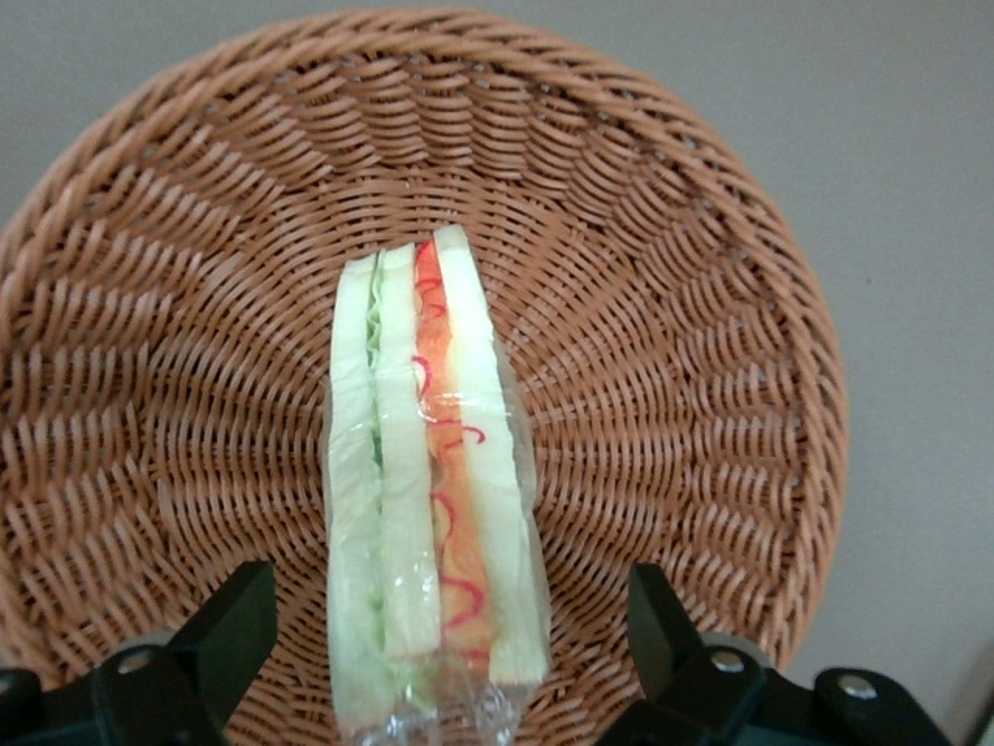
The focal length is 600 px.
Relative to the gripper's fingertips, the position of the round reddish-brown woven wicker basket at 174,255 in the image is higher.
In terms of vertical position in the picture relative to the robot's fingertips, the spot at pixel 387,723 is further down.
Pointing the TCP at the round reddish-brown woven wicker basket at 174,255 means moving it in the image up.
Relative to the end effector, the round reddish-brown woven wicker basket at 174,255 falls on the left.
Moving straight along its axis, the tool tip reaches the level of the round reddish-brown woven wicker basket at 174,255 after 0.071 metres.
